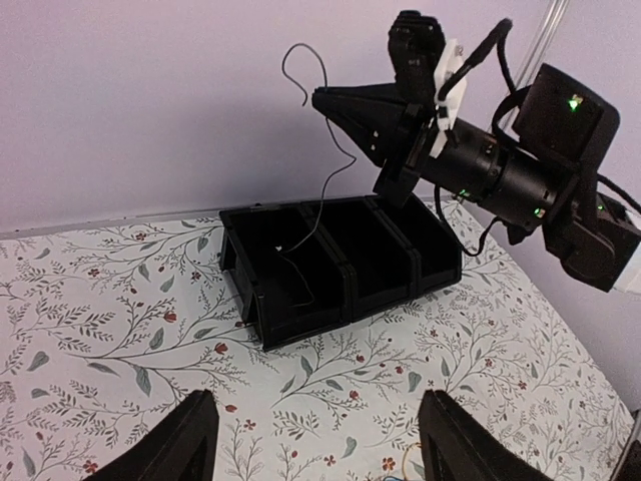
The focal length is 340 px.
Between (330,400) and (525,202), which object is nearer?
(525,202)

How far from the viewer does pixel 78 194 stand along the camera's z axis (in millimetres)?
425

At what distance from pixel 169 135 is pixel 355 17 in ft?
1.041

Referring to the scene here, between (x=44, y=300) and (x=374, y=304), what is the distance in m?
0.431

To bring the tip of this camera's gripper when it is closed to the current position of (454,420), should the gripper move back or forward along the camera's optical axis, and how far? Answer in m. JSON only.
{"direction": "back", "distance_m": 0.021}

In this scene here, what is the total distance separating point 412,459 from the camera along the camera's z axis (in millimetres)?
325

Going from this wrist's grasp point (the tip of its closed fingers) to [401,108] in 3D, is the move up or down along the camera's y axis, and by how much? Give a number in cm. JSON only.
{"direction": "up", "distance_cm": 14.2}

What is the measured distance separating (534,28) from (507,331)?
65.6 cm

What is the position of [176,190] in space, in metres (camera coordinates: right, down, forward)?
(-0.223, -0.072, 0.508)

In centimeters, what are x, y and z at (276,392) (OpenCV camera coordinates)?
(-4.5, 17.4, 35.2)

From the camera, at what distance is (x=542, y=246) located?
0.680 metres

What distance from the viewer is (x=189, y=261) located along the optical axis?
452 mm

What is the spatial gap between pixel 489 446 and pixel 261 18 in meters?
0.470

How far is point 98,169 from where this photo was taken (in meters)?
0.418

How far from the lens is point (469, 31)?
1.692 ft

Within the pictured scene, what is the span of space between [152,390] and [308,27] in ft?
1.612

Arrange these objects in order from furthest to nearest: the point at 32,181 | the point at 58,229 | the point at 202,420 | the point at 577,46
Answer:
the point at 577,46, the point at 58,229, the point at 32,181, the point at 202,420

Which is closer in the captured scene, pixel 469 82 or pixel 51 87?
pixel 51 87

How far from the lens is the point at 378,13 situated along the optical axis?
43.4 centimetres

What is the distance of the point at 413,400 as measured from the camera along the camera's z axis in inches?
15.19

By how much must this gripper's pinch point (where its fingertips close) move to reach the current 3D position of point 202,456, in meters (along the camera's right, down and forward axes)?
(-0.033, 0.012, -0.013)

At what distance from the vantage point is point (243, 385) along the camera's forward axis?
0.347m

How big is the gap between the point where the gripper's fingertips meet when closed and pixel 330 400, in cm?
30.1

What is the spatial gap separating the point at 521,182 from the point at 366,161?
450 millimetres

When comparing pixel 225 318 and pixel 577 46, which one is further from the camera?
pixel 577 46

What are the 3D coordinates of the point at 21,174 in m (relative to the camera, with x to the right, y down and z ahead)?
(-0.419, -0.087, 0.353)

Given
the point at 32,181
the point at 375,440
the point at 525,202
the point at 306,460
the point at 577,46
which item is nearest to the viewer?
the point at 525,202
